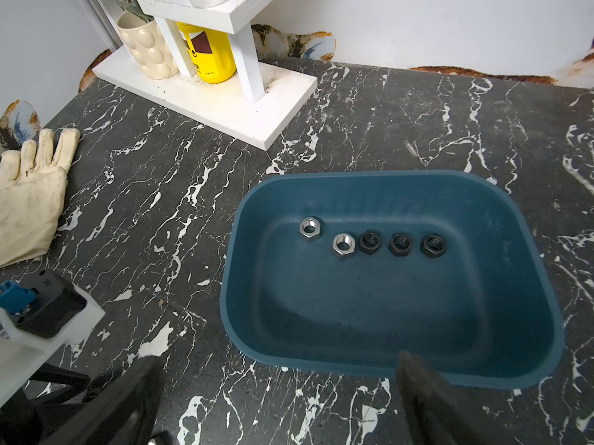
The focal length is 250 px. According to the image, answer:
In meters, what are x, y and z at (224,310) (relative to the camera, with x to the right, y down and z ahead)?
(-0.060, 0.067, 0.199)

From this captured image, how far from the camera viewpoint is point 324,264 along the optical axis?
276 mm

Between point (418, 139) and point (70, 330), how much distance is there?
1.351 feet

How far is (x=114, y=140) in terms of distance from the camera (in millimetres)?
418

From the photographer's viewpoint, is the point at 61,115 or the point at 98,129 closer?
the point at 98,129

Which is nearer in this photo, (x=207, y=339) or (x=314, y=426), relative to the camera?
(x=314, y=426)

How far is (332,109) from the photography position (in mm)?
395

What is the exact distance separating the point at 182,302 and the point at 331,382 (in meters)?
0.175

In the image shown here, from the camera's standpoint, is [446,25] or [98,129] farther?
[98,129]

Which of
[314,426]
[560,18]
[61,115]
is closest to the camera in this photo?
[314,426]

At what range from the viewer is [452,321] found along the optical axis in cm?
24.0

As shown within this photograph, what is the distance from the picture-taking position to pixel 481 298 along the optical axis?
24.3 centimetres

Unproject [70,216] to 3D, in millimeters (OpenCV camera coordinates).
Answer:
(-339, -9, 349)

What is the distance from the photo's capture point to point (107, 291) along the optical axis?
0.942 ft

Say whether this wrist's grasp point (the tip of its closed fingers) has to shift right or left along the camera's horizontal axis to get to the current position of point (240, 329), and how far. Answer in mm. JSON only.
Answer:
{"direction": "left", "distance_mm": 43}

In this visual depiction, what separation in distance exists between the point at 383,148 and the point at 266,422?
12.72 inches

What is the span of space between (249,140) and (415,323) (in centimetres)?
30.4

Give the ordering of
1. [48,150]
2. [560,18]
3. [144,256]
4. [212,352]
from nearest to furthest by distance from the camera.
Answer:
[212,352] → [144,256] → [560,18] → [48,150]

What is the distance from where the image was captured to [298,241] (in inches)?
11.47

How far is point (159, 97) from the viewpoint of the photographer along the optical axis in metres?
0.437

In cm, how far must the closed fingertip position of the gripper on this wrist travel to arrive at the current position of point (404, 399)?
4.8

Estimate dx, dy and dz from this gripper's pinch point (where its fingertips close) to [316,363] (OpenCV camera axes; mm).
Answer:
(19, 42, 82)

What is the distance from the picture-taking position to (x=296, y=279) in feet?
0.888

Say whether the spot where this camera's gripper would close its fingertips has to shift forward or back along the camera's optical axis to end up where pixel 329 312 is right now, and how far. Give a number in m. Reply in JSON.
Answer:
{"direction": "forward", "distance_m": 0.158}

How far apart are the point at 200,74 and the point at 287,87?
153 millimetres

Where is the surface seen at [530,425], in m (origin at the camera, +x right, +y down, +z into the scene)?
(0.180, 0.147, 0.204)

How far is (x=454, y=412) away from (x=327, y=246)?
0.709 ft
